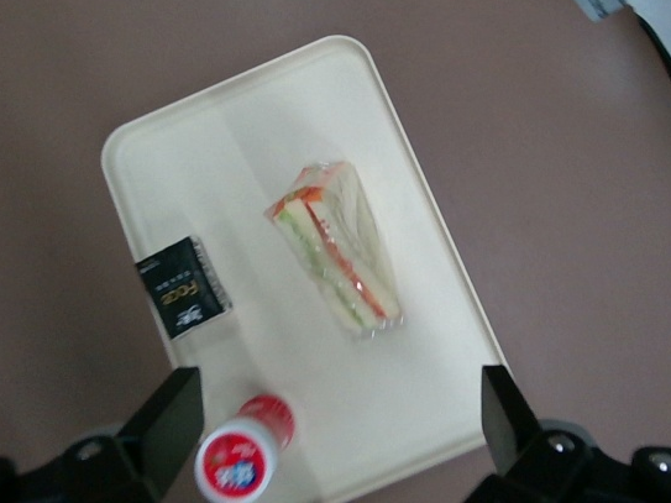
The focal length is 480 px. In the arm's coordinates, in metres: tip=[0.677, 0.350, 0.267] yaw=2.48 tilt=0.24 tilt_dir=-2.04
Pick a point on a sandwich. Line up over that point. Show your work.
Sandwich: pixel (336, 261)
Where the gripper would land: (382, 302)
Offset right in the image: about -0.030 m
Offset up in the image: about 0.036 m
Image right, in the arm's axes = (cos(yaw), sin(yaw)) = (cos(2.48), sin(2.48)) = (-0.789, 0.614)
Image up, in the arm's axes = (-sin(yaw), cos(yaw)) = (-0.614, -0.789)
Move = offset right * image right + offset up * image up = -0.030 * (-0.789, 0.614) + 0.036 * (-0.614, -0.789) = (0.002, -0.047) m
Goal = tip + move = (0.677, 0.350) + (0.002, -0.047) = (0.679, 0.303) m
Distance to move = sqrt(0.002^2 + (-0.047)^2) = 0.047 m
Already lined up (within 0.02 m)? 0.047 >= 0.02, so no
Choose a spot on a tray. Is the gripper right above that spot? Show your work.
Tray: pixel (284, 119)
Where the gripper would land: (382, 302)
Offset right in the image: about -0.086 m
Offset up in the image: about 0.166 m
Image right, in the arm's axes = (cos(yaw), sin(yaw)) = (cos(2.48), sin(2.48)) = (-0.789, 0.614)
Image up, in the arm's axes = (-sin(yaw), cos(yaw)) = (-0.614, -0.789)
Move = offset right * image right + offset up * image up = -0.086 * (-0.789, 0.614) + 0.166 * (-0.614, -0.789) = (-0.034, -0.184) m
Goal = tip + move = (0.677, 0.350) + (-0.034, -0.184) = (0.643, 0.166) m
Distance to move = sqrt((-0.034)^2 + (-0.184)^2) = 0.187 m
Lined up (within 0.02 m)? 0.187 >= 0.02, so no
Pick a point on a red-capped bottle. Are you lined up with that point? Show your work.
Red-capped bottle: pixel (241, 460)
Where the gripper would land: (382, 302)
Offset right in the image: about -0.097 m
Offset up in the image: about -0.101 m
Image right, in the arm's axes = (cos(yaw), sin(yaw)) = (cos(2.48), sin(2.48)) = (-0.789, 0.614)
Image up, in the arm's axes = (-sin(yaw), cos(yaw)) = (-0.614, -0.789)
Move = offset right * image right + offset up * image up = -0.097 * (-0.789, 0.614) + (-0.101) * (-0.614, -0.789) = (0.139, 0.020) m
Goal = tip + move = (0.677, 0.350) + (0.139, 0.020) = (0.816, 0.370) m
Distance to move = sqrt(0.139^2 + 0.020^2) = 0.140 m
Lined up (within 0.02 m)? 0.140 >= 0.02, so no
